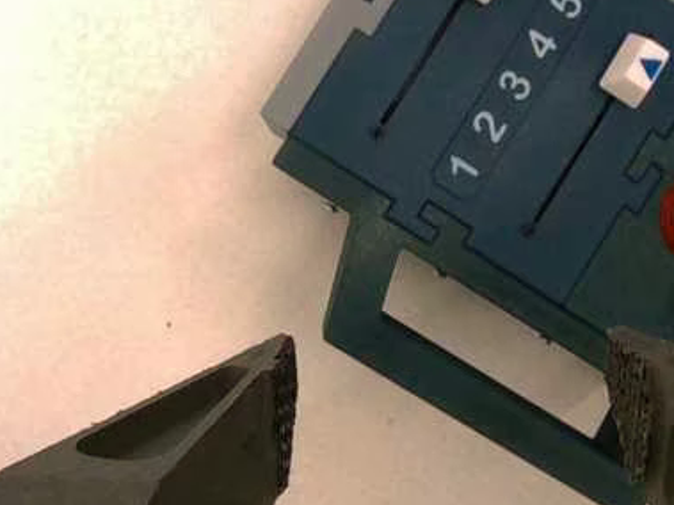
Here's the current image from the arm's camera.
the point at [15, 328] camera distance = 316 millimetres.
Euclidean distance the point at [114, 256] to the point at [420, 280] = 123 millimetres.
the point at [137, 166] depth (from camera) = 312 millimetres.
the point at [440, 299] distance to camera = 315 millimetres.
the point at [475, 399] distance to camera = 239 millimetres.
